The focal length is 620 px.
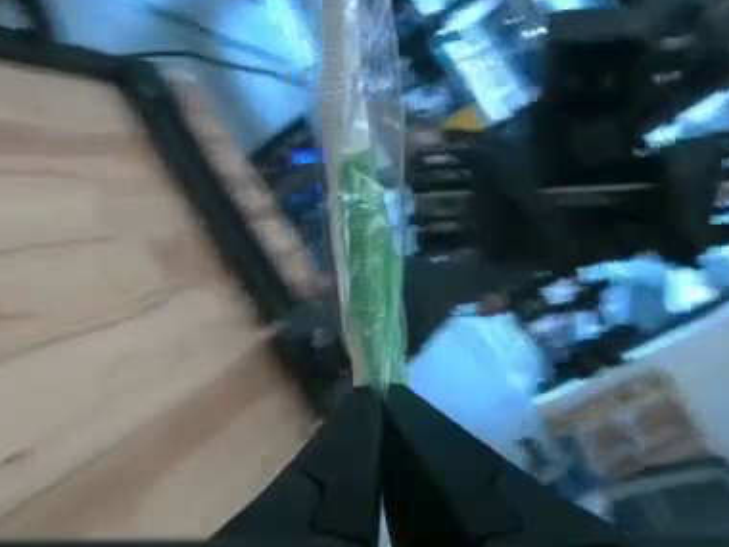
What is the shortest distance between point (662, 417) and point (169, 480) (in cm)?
418.6

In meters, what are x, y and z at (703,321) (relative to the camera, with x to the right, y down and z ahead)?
(2.105, 0.303, 3.983)

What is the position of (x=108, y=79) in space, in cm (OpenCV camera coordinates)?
(-26.7, -20.1, 63.7)

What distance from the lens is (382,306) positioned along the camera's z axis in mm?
109

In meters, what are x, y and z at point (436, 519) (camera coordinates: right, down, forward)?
(0.008, 0.028, 0.070)

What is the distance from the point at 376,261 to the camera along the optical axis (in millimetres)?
108

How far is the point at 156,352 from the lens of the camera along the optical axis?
18.62 inches

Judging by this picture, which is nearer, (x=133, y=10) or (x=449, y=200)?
(x=449, y=200)

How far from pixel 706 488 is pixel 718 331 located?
2.035 m

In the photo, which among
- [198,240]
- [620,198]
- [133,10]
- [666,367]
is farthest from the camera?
[666,367]

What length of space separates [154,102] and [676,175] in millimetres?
531

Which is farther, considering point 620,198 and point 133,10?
point 133,10

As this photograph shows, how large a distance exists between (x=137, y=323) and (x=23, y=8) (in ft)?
1.004

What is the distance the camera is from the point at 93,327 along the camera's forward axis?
16.99 inches

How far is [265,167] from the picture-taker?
253.6cm

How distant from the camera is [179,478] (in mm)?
423

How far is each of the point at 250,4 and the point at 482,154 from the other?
4469 mm

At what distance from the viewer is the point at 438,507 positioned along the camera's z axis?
0.069 meters

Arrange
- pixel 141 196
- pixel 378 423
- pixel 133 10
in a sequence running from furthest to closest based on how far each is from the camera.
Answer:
pixel 133 10 > pixel 141 196 > pixel 378 423

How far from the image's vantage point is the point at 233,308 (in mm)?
603

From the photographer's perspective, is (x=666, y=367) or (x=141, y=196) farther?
(x=666, y=367)

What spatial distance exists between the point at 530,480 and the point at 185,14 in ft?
12.103

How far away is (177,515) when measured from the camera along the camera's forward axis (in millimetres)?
404
